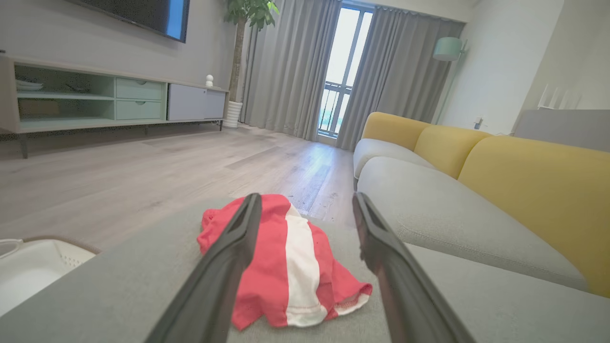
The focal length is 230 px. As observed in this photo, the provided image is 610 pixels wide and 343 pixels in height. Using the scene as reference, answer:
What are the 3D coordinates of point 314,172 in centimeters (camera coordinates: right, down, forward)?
(8.2, -8.9, 211.3)

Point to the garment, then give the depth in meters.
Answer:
[291, 266], 0.259 meters

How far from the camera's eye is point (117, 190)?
3.580 feet

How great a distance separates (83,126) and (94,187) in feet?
1.896

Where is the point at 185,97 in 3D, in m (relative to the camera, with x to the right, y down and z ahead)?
(-1.098, -0.774, 2.115)

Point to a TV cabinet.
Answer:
(95, 100)

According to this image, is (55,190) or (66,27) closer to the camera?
(55,190)

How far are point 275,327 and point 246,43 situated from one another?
13.509 ft

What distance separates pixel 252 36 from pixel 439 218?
392.7cm

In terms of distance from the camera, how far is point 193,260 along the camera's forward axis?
28.8 centimetres

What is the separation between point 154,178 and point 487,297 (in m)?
1.491

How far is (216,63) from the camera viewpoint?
2975 millimetres

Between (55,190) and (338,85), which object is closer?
(55,190)

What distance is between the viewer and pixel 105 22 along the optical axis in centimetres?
160.8

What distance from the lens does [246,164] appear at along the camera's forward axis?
191.0cm

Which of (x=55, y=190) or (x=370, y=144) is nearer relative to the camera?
(x=55, y=190)

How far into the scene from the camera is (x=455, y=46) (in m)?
2.621

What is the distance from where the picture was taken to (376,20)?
3.205 m

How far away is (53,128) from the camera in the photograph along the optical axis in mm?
1221
